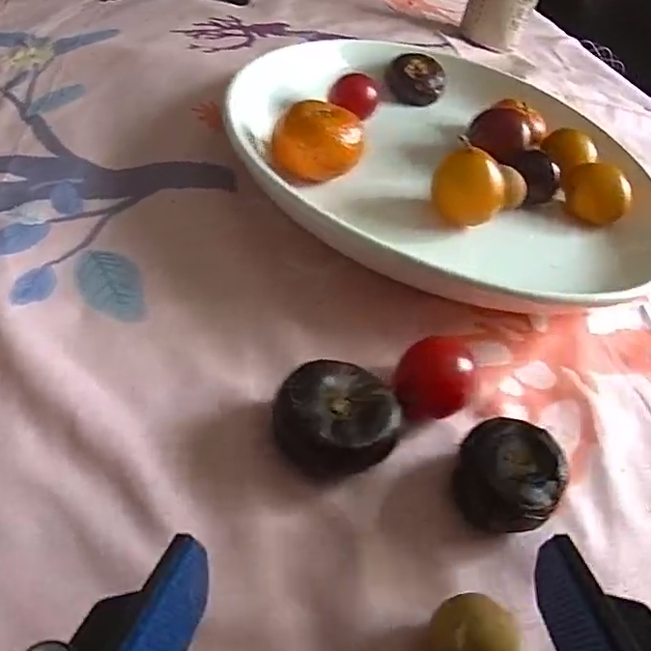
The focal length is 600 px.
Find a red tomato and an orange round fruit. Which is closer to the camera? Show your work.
Red tomato: pixel (436, 374), depth ≈ 20.0 cm
Orange round fruit: pixel (318, 138), depth ≈ 25.4 cm
Comparison: 20.0 < 25.4
Closer to the camera: red tomato
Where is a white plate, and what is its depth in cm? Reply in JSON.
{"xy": [522, 261], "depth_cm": 27.8}
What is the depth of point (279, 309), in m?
0.231
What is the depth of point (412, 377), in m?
0.201
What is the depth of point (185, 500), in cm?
17.4
